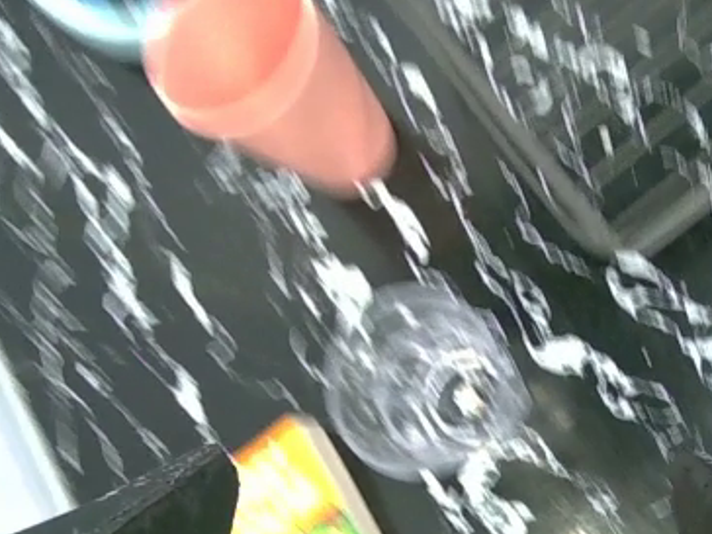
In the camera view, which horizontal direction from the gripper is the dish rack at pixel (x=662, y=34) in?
right
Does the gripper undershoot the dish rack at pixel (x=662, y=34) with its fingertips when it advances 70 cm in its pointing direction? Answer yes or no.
no
